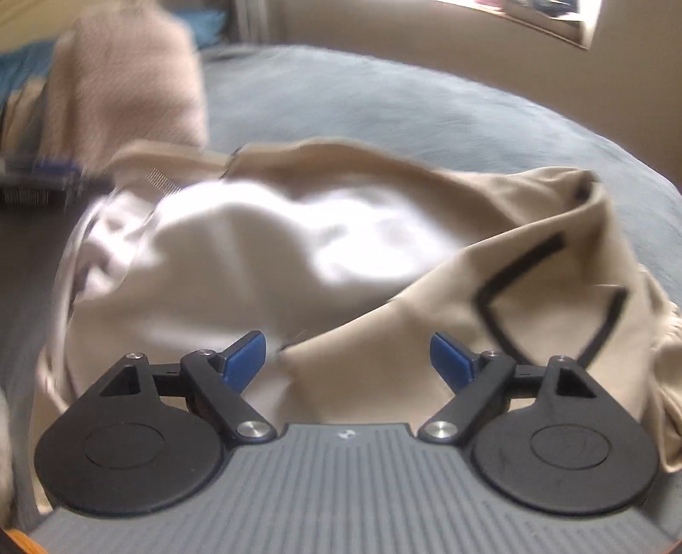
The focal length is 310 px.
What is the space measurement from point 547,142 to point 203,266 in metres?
0.509

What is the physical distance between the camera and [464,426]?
0.058 m

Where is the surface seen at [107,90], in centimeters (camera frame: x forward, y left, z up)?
(26.9, 29.2, 21.7)

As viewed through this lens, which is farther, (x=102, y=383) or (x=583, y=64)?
(x=583, y=64)

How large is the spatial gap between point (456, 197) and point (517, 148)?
0.745 feet

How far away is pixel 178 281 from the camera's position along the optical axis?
177mm

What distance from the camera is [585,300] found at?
0.214 meters

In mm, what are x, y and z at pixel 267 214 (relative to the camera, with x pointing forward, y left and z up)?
(194, 48, 32)

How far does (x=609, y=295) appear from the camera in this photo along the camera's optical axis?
208 millimetres

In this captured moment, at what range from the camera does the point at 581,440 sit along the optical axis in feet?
0.146

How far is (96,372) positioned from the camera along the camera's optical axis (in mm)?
154

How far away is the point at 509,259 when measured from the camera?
0.213 meters

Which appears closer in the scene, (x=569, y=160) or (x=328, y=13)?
(x=569, y=160)

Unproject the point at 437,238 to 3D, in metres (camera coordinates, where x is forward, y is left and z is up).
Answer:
(0.251, -0.075, 0.023)

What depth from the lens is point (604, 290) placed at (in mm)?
212

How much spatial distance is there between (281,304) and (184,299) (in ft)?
0.201

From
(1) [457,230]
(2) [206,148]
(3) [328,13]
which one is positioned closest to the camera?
(1) [457,230]

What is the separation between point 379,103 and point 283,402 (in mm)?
436

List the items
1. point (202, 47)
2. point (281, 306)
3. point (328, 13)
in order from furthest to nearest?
point (328, 13)
point (202, 47)
point (281, 306)

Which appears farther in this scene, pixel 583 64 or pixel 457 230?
pixel 583 64

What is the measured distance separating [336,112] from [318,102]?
48 mm

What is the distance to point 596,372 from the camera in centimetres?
18.0

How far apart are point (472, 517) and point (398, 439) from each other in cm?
2.3
